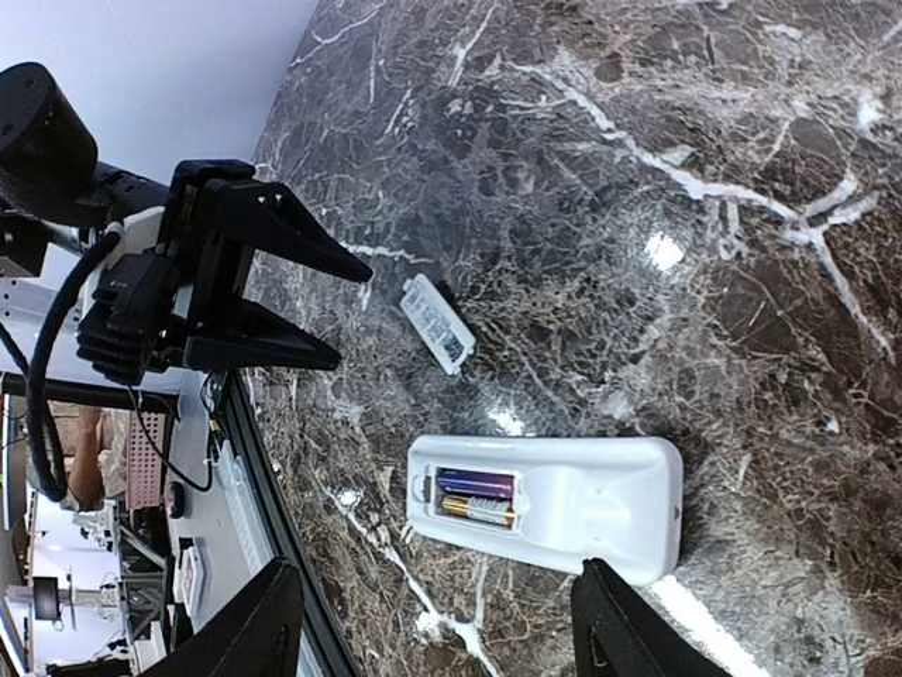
1. Is the purple battery further left than the gripper is?
A) No
B) Yes
A
2. Estimate how much forward motion is left before the fingertips come level with the purple battery.
A) 0.077m
B) 0.193m
C) 0.122m
A
